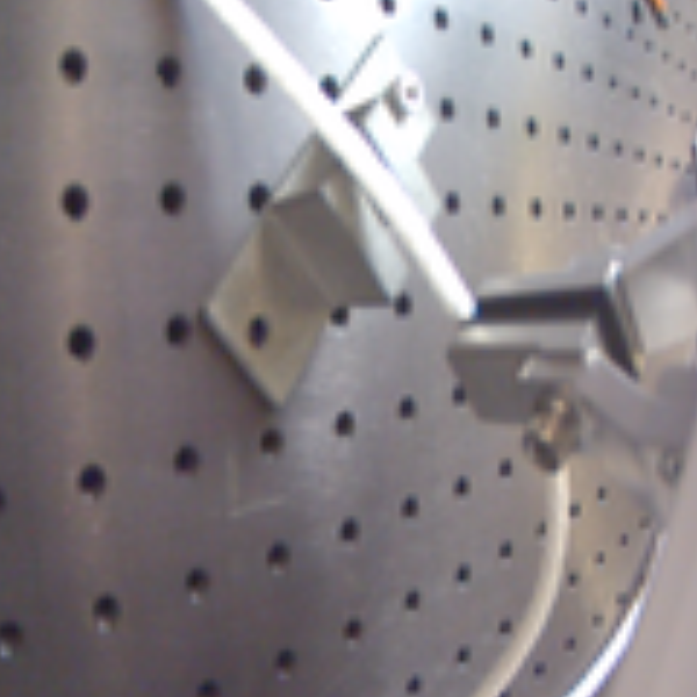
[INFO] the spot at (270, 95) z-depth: 158 mm
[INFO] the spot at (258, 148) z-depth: 157 mm
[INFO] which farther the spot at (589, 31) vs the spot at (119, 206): the spot at (589, 31)
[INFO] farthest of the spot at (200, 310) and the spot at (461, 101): the spot at (461, 101)
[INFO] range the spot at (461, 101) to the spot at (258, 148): 82 mm
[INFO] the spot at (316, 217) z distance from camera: 145 mm
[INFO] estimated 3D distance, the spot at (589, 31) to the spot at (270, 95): 175 mm
